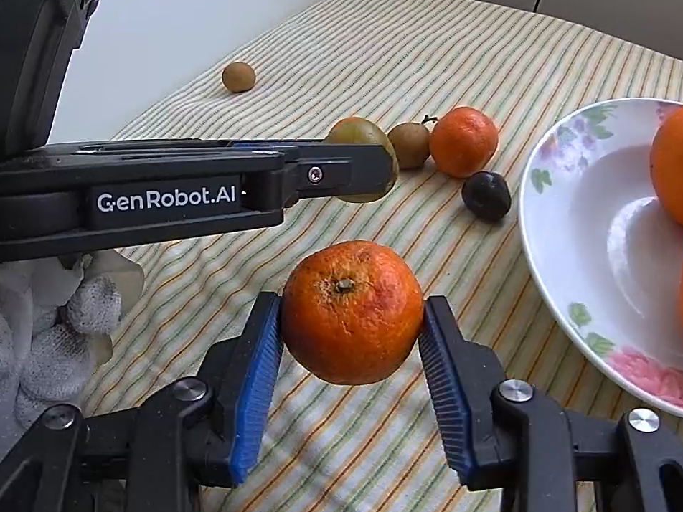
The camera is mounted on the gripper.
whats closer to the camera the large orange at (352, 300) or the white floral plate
the large orange
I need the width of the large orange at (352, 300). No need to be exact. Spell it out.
four centimetres
